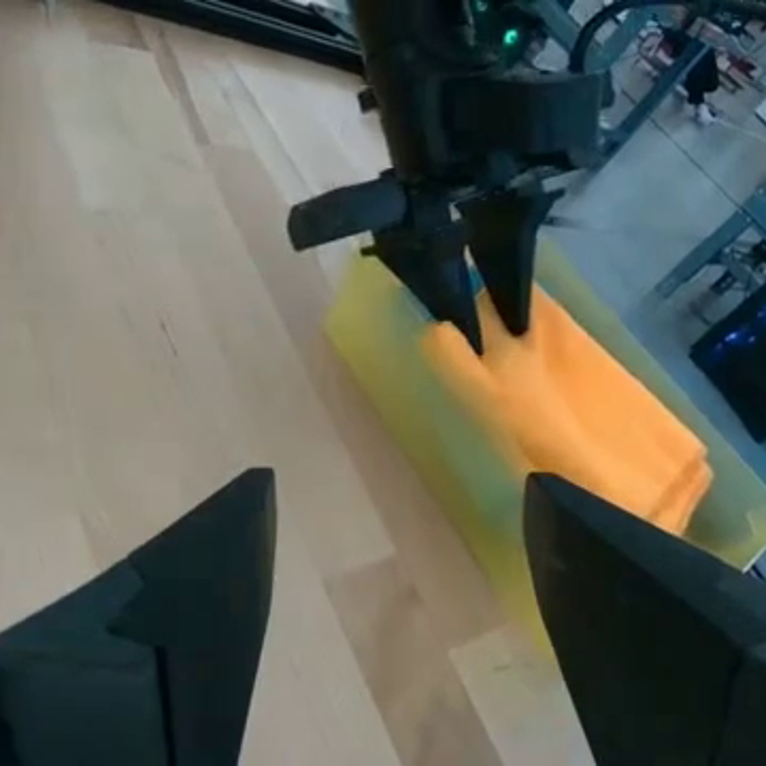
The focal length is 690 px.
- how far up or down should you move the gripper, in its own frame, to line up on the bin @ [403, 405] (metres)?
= 0.090 down
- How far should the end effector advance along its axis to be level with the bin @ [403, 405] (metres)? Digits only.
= 0.258
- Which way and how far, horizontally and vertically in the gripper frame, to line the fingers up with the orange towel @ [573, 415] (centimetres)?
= 10.5 to the right, then 8.6 down
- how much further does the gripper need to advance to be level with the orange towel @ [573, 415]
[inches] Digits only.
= 9.1
